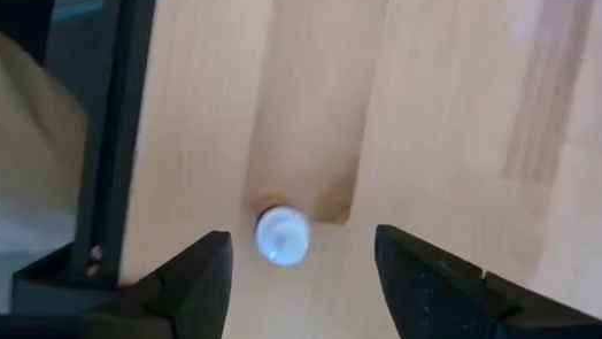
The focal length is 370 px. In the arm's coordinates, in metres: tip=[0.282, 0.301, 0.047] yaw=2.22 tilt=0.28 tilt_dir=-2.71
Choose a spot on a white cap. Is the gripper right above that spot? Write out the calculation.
White cap: at (284, 225)
Spot straight below the gripper: (301, 231)
Error right in the picture ≈ -0.005 m
Error up in the picture ≈ 0.001 m
Picture right, in the arm's axes = (cos(yaw), sin(yaw)) = (cos(2.22), sin(2.22)) = (-0.605, 0.797)
Picture up, in the arm's axes = (-sin(yaw), cos(yaw)) = (-0.797, -0.605)
Move = error right * picture right + error up * picture up = -0.005 * (-0.605, 0.797) + 0.001 * (-0.797, -0.605) = (0.002, -0.005) m
Goal = tip + move = (0.282, 0.301) + (0.002, -0.005) = (0.284, 0.296) m
Length of the move = sqrt(0.002^2 + (-0.005)^2) = 0.005 m
Lined up (within 0.02 m)? 0.005 < 0.02, so yes
